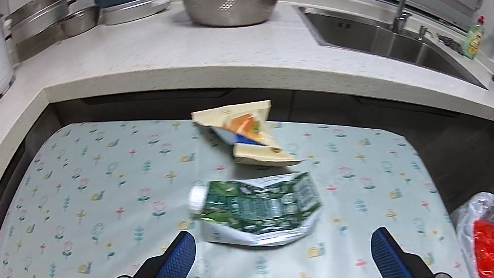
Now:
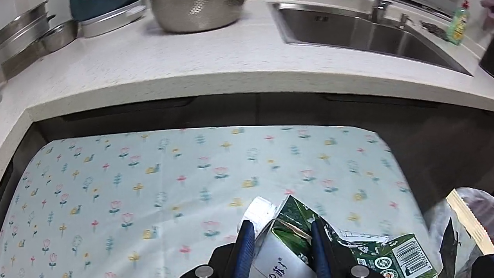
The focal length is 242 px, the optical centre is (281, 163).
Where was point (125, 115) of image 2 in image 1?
[155, 103]
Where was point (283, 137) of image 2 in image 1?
[320, 134]
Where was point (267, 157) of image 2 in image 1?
[307, 152]
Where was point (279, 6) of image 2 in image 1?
[305, 9]
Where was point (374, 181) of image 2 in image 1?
[407, 182]
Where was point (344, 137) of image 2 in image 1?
[377, 138]
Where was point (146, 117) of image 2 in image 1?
[177, 106]
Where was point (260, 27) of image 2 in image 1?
[290, 28]
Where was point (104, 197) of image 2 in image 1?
[131, 184]
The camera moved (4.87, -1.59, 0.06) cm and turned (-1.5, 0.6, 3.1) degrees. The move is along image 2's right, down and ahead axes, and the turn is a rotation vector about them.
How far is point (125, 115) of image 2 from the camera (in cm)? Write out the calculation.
Same point in image 1: (155, 103)
Lens distortion: too large to triangulate
Depth by eye ~ 35.0 cm
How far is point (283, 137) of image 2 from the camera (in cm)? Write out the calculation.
Same point in image 1: (320, 134)
Lens distortion: small
Corrected for the turn = (320, 134) rotated by (1.5, -0.6, -3.1) degrees = (316, 126)
Disparity in x = 316 - 283 = 33 px
Pixels from centre = 316 - 281 = 35 px
Depth = (focal length * move right - pixels from centre * move ahead) / disparity = (242 * 4.87 - 35 * 0.06) / 33 = (1178.54 - 2.1) / 33 = 1176.44 / 33 = 35.6 cm
